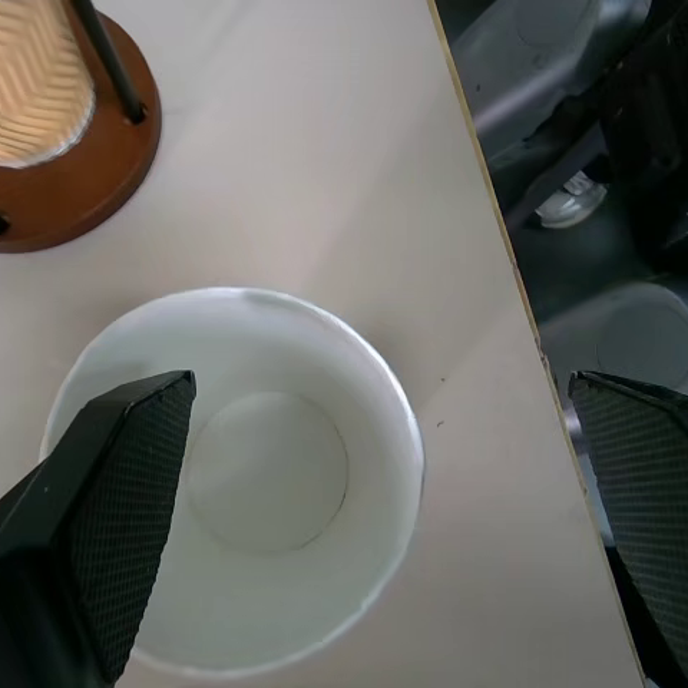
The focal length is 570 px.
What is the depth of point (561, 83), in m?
0.36
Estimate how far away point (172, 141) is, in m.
0.22
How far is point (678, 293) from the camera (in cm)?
32.8
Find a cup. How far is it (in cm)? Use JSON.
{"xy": [298, 498], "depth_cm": 19.2}
